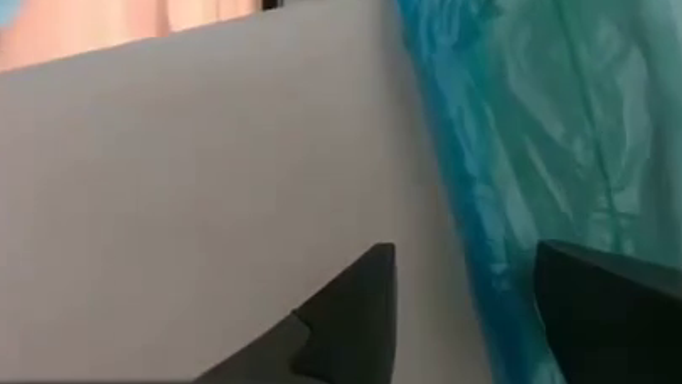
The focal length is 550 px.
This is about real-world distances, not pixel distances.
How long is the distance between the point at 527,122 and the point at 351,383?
64 millimetres

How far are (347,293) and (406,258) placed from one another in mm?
35

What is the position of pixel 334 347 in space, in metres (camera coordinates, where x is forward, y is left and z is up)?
(0.069, 0.001, -0.019)

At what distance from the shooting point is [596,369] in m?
0.074

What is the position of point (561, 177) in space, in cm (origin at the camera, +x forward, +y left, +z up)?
(10.7, -4.5, 0.3)

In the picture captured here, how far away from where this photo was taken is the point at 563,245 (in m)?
0.095

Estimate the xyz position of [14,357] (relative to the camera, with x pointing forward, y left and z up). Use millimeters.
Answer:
(129, 70, -36)

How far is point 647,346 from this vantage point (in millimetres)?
63

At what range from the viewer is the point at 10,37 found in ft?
1.018

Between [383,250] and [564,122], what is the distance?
4.6 centimetres

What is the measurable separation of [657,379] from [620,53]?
7.6cm

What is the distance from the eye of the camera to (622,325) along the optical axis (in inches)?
2.74

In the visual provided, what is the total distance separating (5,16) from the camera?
30.4cm

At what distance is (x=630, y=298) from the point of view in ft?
0.223

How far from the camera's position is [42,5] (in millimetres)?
333

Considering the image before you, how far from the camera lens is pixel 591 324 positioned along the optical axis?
7.6 centimetres
